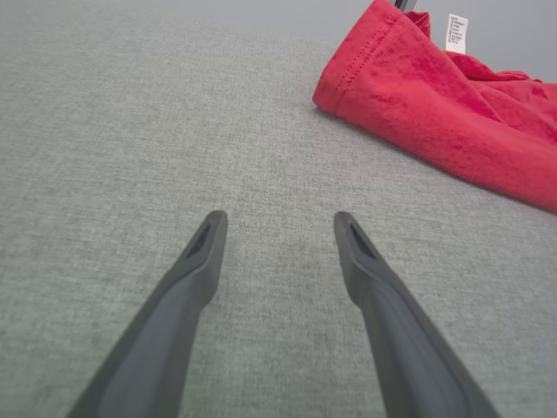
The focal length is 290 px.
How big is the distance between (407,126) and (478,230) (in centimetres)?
6.9

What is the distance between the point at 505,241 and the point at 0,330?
213 mm

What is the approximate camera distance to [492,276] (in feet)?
0.413

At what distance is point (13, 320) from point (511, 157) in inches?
9.32

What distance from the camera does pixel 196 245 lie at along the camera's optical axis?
87 millimetres

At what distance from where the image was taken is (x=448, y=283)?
0.121 m

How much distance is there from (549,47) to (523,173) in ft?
2.428

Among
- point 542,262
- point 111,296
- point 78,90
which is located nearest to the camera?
point 111,296

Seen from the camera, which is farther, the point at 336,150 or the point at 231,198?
the point at 336,150

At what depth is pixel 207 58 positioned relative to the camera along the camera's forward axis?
224 mm

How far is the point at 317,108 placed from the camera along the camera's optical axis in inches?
7.60

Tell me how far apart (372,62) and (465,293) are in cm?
13.0

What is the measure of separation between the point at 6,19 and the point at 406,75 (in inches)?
13.96

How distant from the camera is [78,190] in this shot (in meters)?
0.128

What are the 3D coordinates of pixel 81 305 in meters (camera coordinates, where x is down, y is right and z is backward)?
(0.033, -0.068, -0.101)

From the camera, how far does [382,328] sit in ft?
0.214

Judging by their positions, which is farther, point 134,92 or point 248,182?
point 134,92

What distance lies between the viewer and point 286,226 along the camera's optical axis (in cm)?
12.9

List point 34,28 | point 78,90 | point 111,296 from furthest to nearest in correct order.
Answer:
point 34,28 > point 78,90 > point 111,296

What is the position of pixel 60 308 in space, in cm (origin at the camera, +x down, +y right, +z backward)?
(3.4, -7.5, -9.9)

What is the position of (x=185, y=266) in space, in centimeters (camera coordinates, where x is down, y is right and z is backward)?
(1.6, -2.5, -7.9)

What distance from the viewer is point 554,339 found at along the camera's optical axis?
111mm

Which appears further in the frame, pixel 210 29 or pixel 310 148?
pixel 210 29
